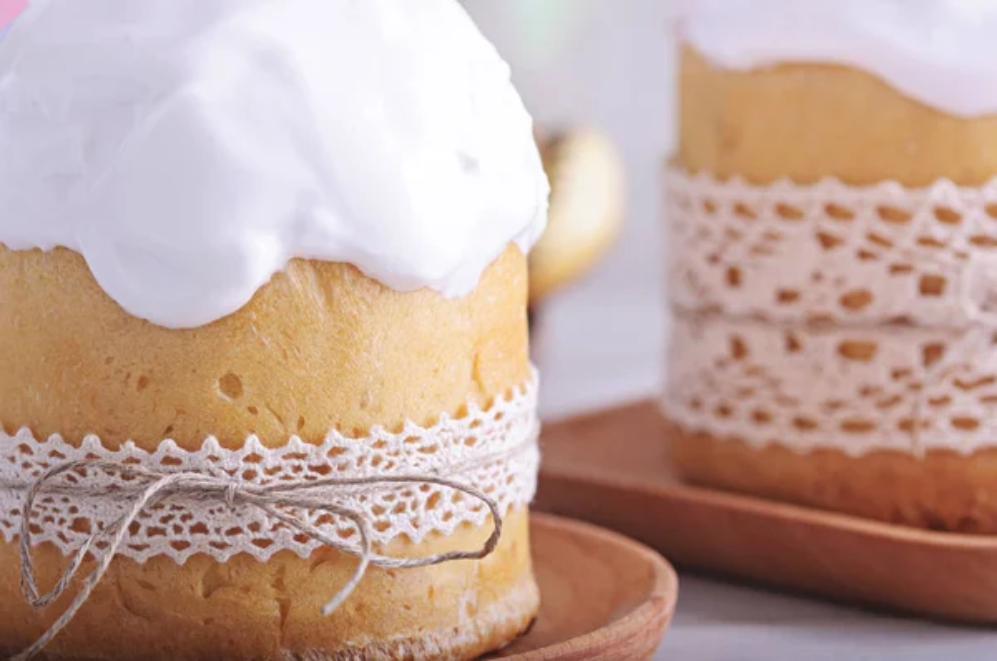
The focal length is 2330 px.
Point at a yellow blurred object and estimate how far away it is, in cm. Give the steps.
Position in the image: (577, 208)
Edges: (537, 301), (595, 130)
Size in the image = √((595 − 537)² + (301 − 130)²) = 181 px
Actual size ≈ 4.0 cm
Depth = focal length × actual size ÷ size in the image = 2330 × 4.0 ÷ 181 = 51.5 cm
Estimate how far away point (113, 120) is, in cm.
30.7
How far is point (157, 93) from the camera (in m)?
0.306
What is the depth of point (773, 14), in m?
0.369
